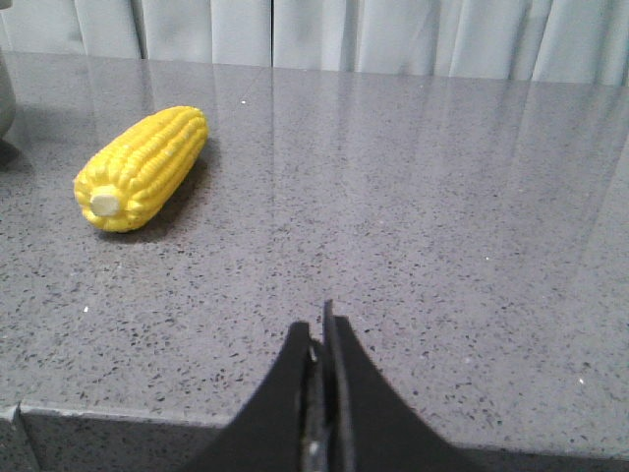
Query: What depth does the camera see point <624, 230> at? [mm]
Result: 330
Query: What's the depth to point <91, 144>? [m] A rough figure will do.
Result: 0.43
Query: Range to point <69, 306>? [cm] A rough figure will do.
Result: 24
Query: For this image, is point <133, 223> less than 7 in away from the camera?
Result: no
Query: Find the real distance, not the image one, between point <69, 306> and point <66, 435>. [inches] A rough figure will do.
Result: 3
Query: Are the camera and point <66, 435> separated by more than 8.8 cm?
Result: yes
